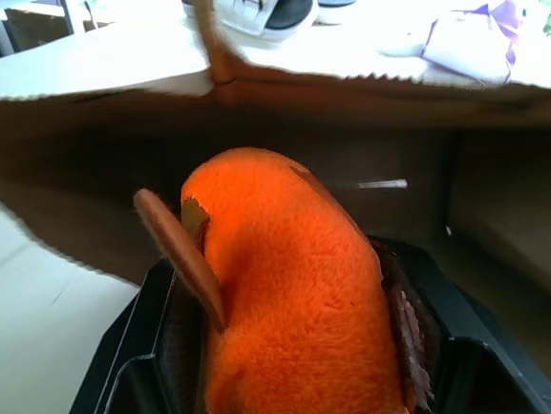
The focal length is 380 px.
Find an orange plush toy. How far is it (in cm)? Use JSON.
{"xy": [301, 349], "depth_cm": 6.2}
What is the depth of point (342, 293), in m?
0.066
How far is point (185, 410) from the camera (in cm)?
6.7
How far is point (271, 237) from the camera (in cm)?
7.2
